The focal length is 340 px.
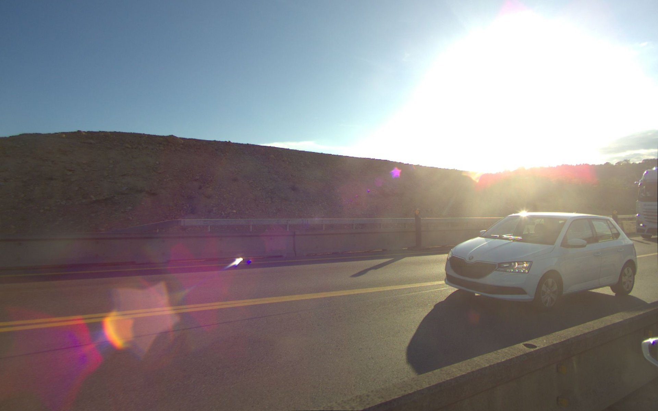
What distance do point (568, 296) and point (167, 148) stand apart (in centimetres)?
1774

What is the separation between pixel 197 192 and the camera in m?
15.2

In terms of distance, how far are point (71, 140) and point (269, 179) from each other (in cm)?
903

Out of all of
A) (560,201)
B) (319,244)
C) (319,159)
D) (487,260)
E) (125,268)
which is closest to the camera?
(487,260)

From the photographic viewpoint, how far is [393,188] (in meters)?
22.7

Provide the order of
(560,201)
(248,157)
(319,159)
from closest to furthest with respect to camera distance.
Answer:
(248,157)
(319,159)
(560,201)

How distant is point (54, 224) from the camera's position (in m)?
11.4

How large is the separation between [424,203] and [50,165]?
1948 centimetres

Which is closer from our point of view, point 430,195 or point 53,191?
point 53,191

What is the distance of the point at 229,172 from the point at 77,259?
9.60 metres

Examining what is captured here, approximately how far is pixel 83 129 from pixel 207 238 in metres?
12.9

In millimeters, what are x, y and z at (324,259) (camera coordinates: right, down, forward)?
(-196, 1416, 9745)

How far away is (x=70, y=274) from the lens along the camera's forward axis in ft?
23.5

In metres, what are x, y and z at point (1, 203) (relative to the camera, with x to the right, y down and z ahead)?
(-11.26, -0.14, 11.52)

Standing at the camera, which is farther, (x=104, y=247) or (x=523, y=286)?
(x=104, y=247)

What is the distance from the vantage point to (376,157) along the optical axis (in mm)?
26968

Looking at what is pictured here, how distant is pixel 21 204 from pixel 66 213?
1.44m

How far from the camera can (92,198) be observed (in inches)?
508

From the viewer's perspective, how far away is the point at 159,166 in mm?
15790

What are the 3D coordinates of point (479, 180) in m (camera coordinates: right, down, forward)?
(13.48, -2.43, 30.76)

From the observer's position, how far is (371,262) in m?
9.15

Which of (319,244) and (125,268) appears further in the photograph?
(319,244)

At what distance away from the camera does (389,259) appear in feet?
32.3
